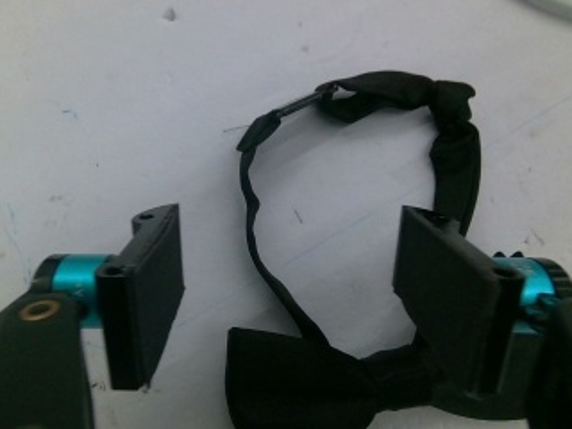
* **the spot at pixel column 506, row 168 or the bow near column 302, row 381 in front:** The bow near column 302, row 381
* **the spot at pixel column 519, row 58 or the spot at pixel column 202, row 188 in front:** The spot at pixel column 202, row 188
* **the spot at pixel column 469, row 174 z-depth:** 139 millimetres
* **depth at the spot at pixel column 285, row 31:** 161 millimetres
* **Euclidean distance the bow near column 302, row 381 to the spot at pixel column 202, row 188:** 73 millimetres
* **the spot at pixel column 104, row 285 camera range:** 67 millimetres
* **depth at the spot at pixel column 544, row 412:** 66 millimetres
